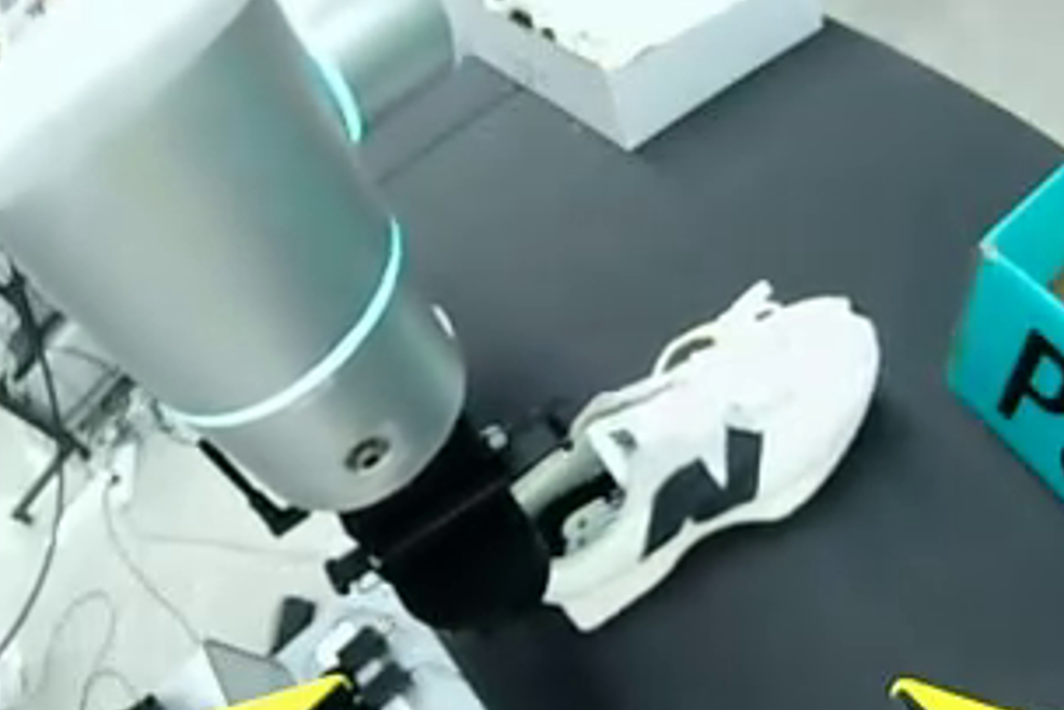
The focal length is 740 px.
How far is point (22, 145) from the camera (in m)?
0.11
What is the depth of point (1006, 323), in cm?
40.9
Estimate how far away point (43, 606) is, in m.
1.62
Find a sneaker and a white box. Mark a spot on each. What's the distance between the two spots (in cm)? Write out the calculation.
Sneaker: pixel (747, 410), depth ≈ 44.4 cm
White box: pixel (656, 1), depth ≈ 74.6 cm
Gap across the image ≈ 48.1 cm
Depth gap = 74.6 - 44.4 = 30.2 cm
Distance = √(gap across the image² + depth gap²) = √(48.1² + 30.2²) = 56.8 cm
